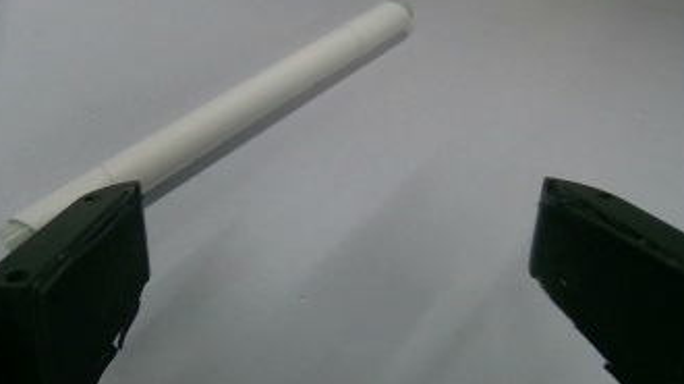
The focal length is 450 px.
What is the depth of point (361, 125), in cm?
14.7
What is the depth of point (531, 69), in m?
0.16
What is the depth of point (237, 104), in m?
0.14
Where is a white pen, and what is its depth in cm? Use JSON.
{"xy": [247, 113], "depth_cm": 13.7}
